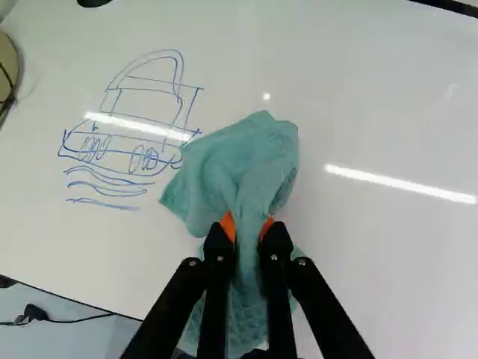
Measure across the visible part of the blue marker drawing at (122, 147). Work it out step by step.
Real size ≈ 23.0 cm
Edge pixels: (71, 202), (183, 83)
Size in pixels = √((183 − 71)² + (202 − 83)²) = 163 px
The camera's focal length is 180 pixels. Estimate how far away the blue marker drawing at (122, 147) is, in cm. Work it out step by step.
Distance = focal length × real size / size in pixels = 180 × 23.0 / 163 = 25.4 cm
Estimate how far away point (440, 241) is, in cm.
21.8
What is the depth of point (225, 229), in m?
0.125
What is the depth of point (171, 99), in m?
0.269
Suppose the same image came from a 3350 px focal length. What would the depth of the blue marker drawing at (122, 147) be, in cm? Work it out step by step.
Distance = focal length × real size / size in pixels = 3350 × 23.0 / 163 = 472.7 cm
